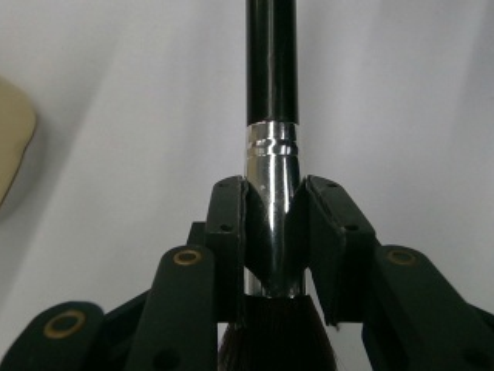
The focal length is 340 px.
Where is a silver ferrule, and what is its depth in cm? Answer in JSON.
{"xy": [270, 158], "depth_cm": 8.4}
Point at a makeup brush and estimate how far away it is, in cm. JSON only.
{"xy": [275, 340], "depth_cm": 7.6}
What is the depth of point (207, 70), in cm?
18.3
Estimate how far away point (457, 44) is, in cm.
16.9
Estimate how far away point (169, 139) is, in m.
0.180
